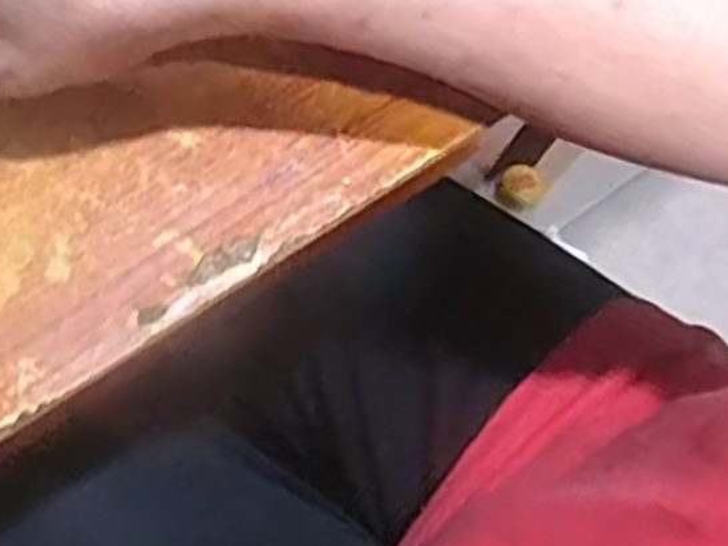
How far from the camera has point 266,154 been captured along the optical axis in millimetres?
308

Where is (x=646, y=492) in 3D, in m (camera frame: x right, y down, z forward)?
(0.077, 0.061, 0.300)

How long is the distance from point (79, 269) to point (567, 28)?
15.3cm

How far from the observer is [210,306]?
0.961 feet

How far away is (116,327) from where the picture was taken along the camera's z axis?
0.29 meters

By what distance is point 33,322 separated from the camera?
284 millimetres

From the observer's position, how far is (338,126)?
31.7 centimetres

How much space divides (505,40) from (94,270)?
0.438 feet

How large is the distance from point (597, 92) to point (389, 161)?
0.06 metres

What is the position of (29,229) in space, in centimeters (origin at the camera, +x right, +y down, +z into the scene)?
(-10.1, -1.3, 29.1)

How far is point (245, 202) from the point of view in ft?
0.99

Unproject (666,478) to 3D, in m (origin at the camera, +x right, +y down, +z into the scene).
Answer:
(0.082, 0.056, 0.297)

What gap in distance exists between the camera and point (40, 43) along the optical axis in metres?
0.25

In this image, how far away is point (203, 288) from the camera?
11.61 inches

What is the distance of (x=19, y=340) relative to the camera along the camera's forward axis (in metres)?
0.28
